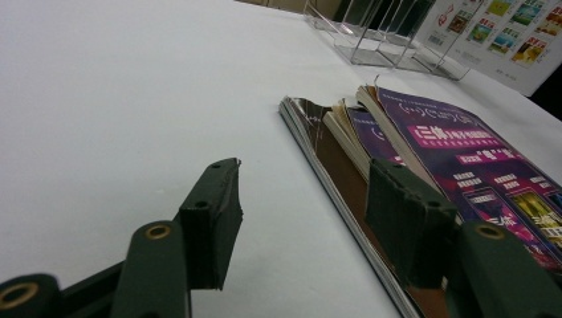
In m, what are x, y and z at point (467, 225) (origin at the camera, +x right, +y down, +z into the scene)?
(0.043, 0.015, 0.066)

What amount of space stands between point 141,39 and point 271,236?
0.680 feet

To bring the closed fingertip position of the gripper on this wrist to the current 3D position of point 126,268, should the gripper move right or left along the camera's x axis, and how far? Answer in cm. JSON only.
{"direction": "left", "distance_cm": 3.9}

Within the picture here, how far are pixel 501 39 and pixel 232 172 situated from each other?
1.556 ft

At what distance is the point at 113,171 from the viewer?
5.72 inches

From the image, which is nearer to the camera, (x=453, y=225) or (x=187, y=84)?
(x=453, y=225)

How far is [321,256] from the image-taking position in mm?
150

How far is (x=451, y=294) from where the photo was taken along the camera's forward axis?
0.069 metres

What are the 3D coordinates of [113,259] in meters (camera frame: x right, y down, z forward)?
(-0.068, 0.041, 0.117)

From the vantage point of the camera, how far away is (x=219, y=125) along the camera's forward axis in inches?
7.80

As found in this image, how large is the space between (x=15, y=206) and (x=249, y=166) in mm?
111

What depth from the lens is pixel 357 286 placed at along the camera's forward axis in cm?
14.4

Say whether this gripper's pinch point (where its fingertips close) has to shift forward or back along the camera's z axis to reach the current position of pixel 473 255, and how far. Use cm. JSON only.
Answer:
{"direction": "back", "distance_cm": 5.5}

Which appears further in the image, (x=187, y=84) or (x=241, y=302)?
(x=187, y=84)

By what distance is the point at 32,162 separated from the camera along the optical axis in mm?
134

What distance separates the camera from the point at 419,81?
1.318ft

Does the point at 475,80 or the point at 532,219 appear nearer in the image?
the point at 532,219

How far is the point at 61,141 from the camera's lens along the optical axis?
0.485 feet

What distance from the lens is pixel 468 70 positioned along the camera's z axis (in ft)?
1.772

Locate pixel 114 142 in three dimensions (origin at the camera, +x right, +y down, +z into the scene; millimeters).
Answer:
(-92, -9, 158)

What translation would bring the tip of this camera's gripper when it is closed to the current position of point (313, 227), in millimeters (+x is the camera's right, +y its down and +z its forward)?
(9, 31, 49)

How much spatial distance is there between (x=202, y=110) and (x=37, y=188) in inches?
4.12

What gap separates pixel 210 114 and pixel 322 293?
13.6 centimetres

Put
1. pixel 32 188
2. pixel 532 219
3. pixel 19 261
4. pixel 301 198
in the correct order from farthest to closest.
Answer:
pixel 532 219
pixel 301 198
pixel 32 188
pixel 19 261

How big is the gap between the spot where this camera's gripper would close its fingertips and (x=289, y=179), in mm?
69

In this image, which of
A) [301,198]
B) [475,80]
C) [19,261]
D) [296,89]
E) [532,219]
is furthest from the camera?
[475,80]

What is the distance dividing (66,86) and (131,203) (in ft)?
0.322
